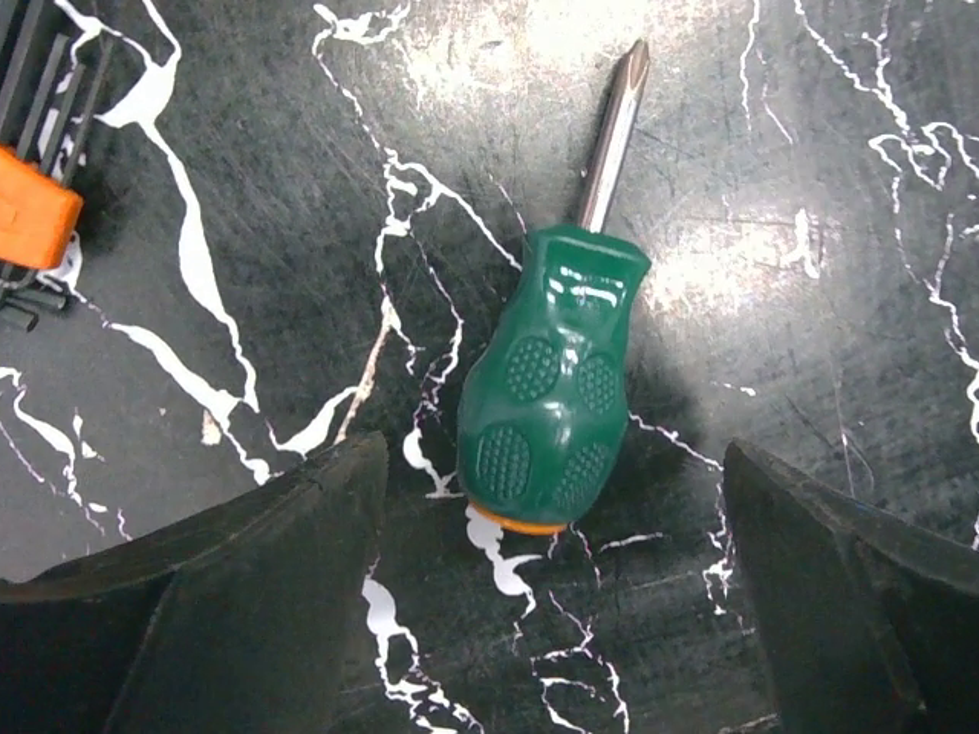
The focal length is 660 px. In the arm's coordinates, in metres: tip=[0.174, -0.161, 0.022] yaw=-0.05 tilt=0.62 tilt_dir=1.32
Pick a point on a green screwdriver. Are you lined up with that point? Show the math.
Green screwdriver: at (543, 398)
Going straight down, the gripper lands at: (551, 451)
Gap right in the picture ≈ -0.004 m
Gap up in the picture ≈ 0.020 m
Picture right, in the arm's axes = (cos(yaw), sin(yaw)) = (cos(-0.05), sin(-0.05)) = (0.999, -0.050)
Picture up, in the arm's axes = (-sin(yaw), cos(yaw)) = (0.050, 0.999)
Move = gap right × picture right + gap up × picture up = -0.004 × (0.999, -0.050) + 0.020 × (0.050, 0.999) = (-0.003, 0.020) m
Target = tip + move = (0.174, -0.161) + (-0.003, 0.020) = (0.171, -0.141) m
Distance to move = √((-0.003)² + 0.020²) = 0.02022 m
Lined up (within 0.02 m)? 0.02022 ≥ 0.02, so no
